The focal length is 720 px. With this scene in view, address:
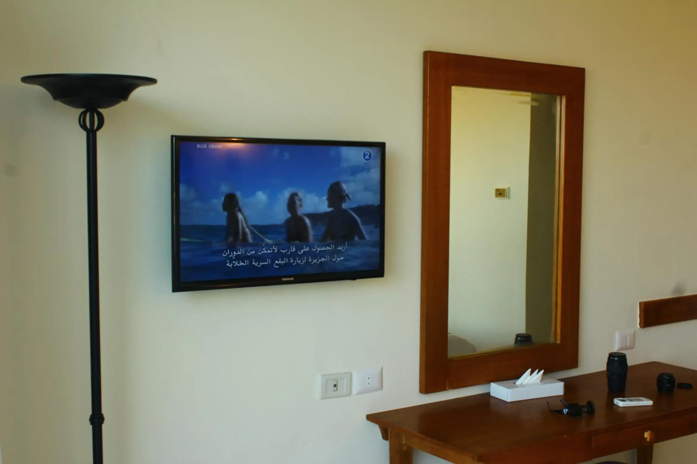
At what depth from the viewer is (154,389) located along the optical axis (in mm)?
2072

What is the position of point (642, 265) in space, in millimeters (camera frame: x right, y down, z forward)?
(1303, 148, 3189)

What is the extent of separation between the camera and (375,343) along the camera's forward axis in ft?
8.12

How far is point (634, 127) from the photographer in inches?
123

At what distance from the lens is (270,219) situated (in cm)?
215

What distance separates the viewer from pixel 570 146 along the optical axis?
113 inches

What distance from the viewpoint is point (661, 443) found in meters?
3.30

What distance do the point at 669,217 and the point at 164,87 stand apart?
235 centimetres

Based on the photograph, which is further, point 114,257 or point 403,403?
point 403,403

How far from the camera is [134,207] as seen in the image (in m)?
2.01

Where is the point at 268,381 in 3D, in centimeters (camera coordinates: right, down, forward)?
(-25, 47, 227)

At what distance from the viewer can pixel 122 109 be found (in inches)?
78.1

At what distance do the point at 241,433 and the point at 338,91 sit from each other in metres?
1.12

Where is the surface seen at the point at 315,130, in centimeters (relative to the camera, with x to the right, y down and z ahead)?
(-11, -33, 230)

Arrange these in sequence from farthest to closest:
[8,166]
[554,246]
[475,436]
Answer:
[554,246] → [475,436] → [8,166]

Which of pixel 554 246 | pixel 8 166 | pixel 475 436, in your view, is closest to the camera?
pixel 8 166

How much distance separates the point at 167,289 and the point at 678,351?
2459 mm

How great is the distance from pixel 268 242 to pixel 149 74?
59 centimetres

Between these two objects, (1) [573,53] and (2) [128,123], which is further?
(1) [573,53]

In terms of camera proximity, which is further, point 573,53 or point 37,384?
point 573,53

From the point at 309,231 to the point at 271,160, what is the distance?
25cm

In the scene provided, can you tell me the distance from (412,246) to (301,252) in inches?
19.0

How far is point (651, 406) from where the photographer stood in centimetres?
254
